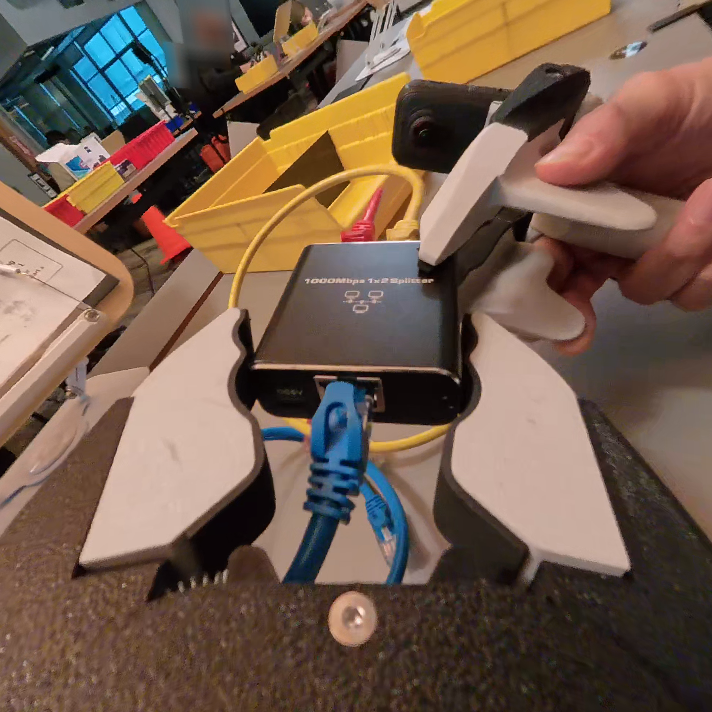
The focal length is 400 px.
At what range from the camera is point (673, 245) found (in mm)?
140

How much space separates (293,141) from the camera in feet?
1.87

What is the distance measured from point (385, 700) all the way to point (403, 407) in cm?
6.7

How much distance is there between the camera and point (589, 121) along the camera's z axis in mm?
124

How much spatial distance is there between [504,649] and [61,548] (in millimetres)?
63

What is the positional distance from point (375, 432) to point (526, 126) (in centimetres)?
18.5

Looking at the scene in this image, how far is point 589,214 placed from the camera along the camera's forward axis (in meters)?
0.12

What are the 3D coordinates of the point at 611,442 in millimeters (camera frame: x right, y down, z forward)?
(50, 17, 78)

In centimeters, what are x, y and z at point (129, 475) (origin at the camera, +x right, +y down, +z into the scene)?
(-4.0, 2.1, 7.2)

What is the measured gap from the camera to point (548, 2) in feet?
1.80

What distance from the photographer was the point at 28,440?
2.33 metres

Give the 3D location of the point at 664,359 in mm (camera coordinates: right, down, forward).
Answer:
(155, 1, 202)

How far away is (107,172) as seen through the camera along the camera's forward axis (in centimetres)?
175.6

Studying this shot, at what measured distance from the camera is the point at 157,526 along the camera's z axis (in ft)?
0.21

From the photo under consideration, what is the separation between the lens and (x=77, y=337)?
1.173ft

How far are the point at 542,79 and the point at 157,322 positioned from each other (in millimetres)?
569

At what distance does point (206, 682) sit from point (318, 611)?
0.045 ft
